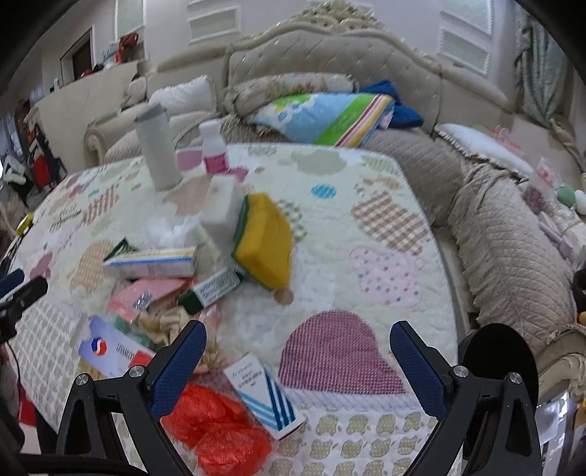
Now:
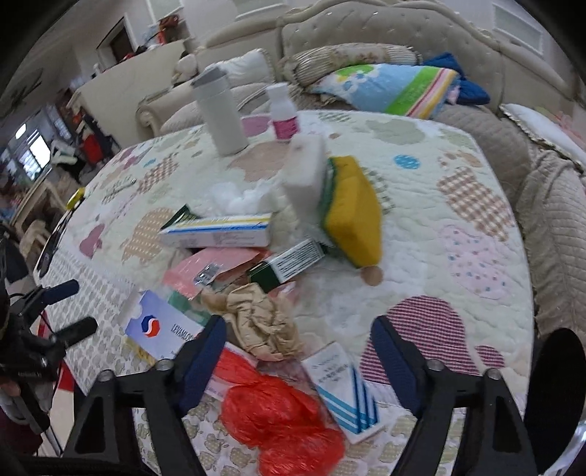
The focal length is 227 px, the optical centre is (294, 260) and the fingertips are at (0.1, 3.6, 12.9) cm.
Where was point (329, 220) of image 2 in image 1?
[238, 252]
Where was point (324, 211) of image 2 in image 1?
[236, 244]
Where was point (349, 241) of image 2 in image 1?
[257, 269]
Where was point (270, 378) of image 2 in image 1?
[199, 386]
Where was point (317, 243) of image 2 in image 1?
[233, 271]
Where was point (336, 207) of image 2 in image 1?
[245, 240]
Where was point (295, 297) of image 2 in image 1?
[217, 318]
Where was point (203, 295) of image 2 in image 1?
[140, 319]
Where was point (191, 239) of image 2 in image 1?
[129, 270]
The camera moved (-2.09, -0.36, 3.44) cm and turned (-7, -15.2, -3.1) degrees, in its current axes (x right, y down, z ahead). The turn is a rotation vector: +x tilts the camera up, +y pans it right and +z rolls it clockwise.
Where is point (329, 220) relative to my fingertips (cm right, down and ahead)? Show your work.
Same point in image 1: (238, 252)
Lens distortion: small
With the camera's turn undone = (238, 252) rotated by (7, 15.2, 3.1) degrees = (300, 223)
Disparity in x = 300 - 329 = -29 px
Pixels from centre = 300 - 294 = 6 px
Depth = (focal length * move right - pixels from centre * move ahead) / disparity = (227 * (-2.09) - 6 * 3.44) / (-29) = (-474.43 - 20.64) / (-29) = -495.07 / (-29) = 17.1 cm
Right of the camera = (x - centre x) * depth / focal length = (329 - 294) * 17.1 / 227 = 2.6 cm
Down from the camera = (y - centre y) * depth / focal length = (220 - 260) * 17.1 / 227 = -3.0 cm
From the fingertips = (right, down, depth) - fingertips = (2.6, -3.0, 17.1) - (0.1, 3.6, 12.9) = (2.5, -6.6, 4.2) cm
Would the fingertips close on that exact spot? no
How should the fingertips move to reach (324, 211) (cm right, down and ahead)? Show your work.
Same point in image 1: (236, 244)
Lens distortion: too large to triangulate
Estimated depth ≈ 18.0 cm
Right of the camera = (x - centre x) * depth / focal length = (324 - 294) * 18.0 / 227 = 2.4 cm
Down from the camera = (y - centre y) * depth / focal length = (211 - 260) * 18.0 / 227 = -3.9 cm
From the fingertips = (right, down, depth) - fingertips = (2.4, -3.9, 18.0) - (0.1, 3.6, 12.9) = (2.3, -7.5, 5.1) cm
Would the fingertips close on that exact spot? no
